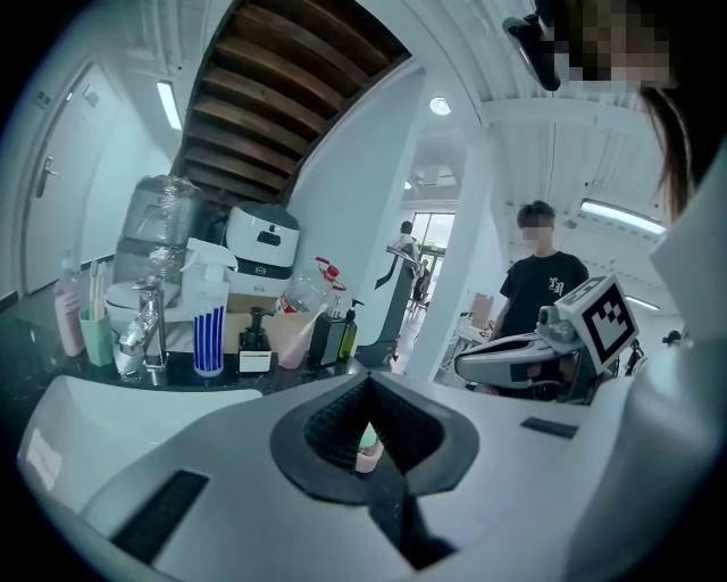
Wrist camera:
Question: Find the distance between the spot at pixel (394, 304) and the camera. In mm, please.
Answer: 1477 millimetres.

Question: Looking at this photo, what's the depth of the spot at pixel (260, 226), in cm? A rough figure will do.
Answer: 103 centimetres.

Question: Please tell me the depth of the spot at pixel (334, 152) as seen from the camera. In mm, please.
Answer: 1363 millimetres.

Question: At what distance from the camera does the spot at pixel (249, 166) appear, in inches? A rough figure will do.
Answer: 57 inches.

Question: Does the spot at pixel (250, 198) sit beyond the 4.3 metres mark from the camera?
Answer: No.

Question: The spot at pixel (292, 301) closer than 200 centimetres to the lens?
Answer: Yes.

